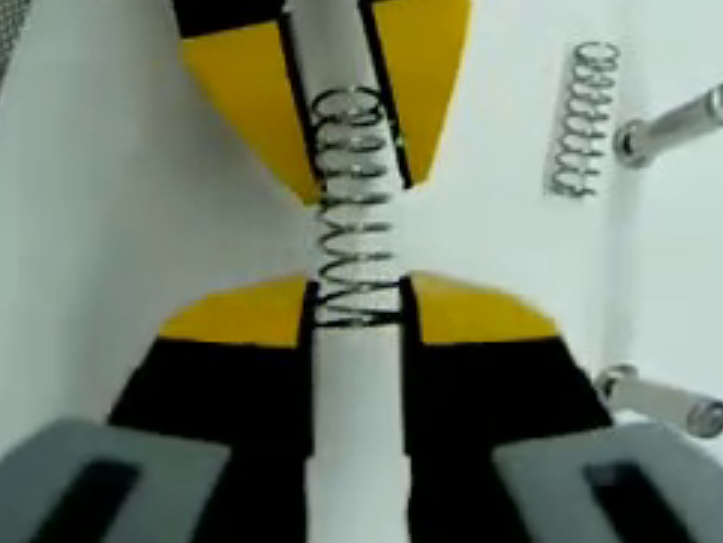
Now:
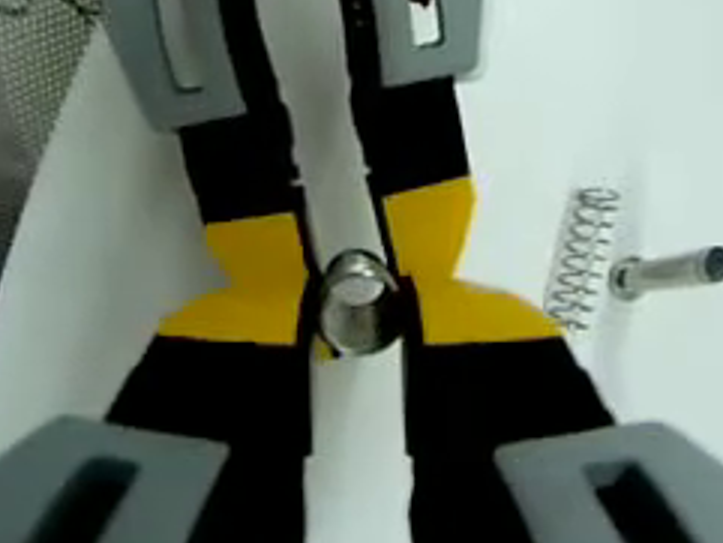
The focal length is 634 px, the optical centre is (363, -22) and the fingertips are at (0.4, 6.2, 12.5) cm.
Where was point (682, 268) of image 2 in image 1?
[691, 113]
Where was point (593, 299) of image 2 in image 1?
[598, 161]
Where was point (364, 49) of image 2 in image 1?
out of view
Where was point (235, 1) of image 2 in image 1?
out of view
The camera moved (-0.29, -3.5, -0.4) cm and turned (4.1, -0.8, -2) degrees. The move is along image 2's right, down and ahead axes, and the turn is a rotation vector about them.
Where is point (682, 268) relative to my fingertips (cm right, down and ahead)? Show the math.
Same point in image 1: (691, 113)
Lens distortion: too large to triangulate
Depth by eye ≈ 15.5 cm
Right of the camera ≈ 9.4 cm
Down from the camera ≈ 8.5 cm
Offset = (right, down, depth) - fingertips = (9.4, 8.5, 15.5) - (0.4, 6.2, 12.5) = (9.0, 2.3, 3.0) cm
Between the fingers? no
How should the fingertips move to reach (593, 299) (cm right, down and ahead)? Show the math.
Same point in image 1: (598, 161)
Lens distortion: too large to triangulate
Depth by eye ≈ 19.2 cm
Right of the camera ≈ 8.1 cm
Down from the camera ≈ 11.3 cm
Offset = (right, down, depth) - fingertips = (8.1, 11.3, 19.2) - (0.4, 6.2, 12.5) = (7.7, 5.1, 6.7) cm
Between the fingers? no
